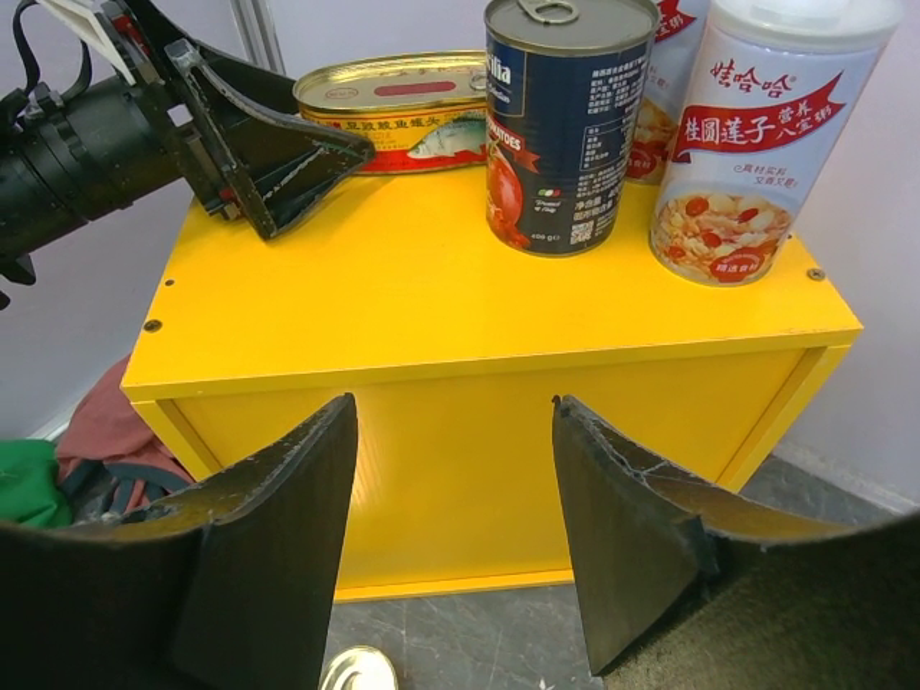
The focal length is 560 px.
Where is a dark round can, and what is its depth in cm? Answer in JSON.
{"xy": [567, 63], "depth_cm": 22.1}
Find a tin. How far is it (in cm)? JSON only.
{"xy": [417, 107], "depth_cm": 32.0}
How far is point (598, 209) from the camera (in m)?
0.28
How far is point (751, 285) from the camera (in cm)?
27.9
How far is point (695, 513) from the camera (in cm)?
7.3
